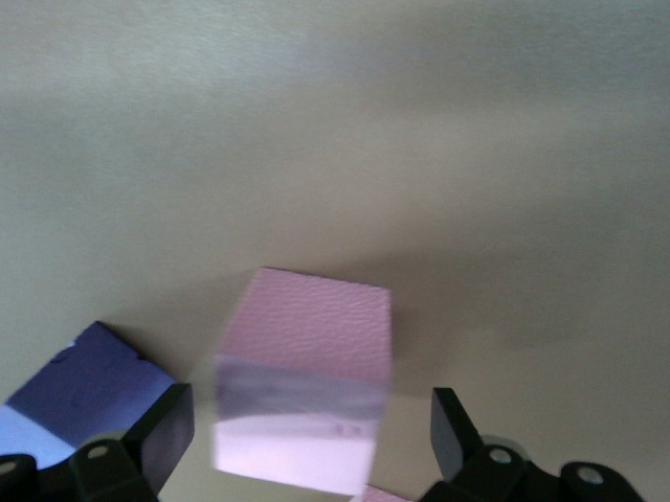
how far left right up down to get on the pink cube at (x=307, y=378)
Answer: 0.0 centimeters left and 2.4 centimeters up.
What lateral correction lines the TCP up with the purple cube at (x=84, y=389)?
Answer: 11.1 centimeters left.
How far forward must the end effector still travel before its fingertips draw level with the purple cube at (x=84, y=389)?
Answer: About 2.7 centimeters.
